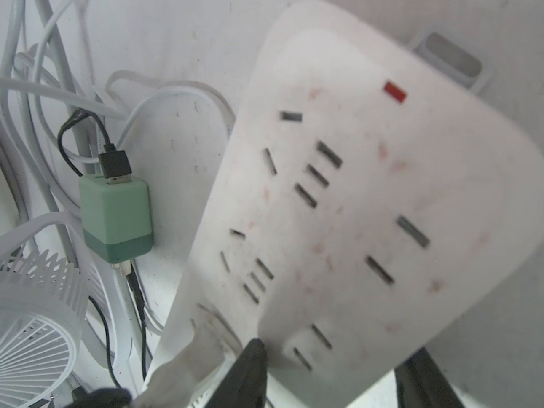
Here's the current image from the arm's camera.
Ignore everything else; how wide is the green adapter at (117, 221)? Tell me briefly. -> About 42 millimeters, judging by the image.
